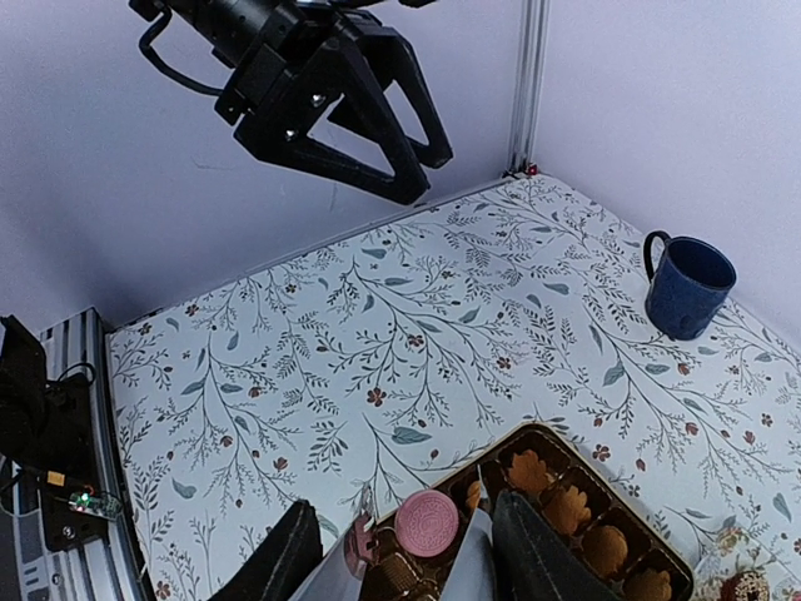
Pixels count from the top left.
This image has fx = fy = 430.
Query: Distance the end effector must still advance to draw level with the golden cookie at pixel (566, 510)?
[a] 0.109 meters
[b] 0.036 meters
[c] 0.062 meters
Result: a
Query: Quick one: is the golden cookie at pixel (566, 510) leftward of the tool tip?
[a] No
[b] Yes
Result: a
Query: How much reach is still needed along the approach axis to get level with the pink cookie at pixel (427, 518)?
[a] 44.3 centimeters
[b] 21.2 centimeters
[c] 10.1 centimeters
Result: c
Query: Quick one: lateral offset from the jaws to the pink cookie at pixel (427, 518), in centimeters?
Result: 1.5 centimeters to the right
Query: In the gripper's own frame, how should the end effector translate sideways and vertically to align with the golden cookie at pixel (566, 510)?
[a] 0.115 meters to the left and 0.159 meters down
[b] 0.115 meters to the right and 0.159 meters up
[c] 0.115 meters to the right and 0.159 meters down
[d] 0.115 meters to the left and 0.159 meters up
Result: c
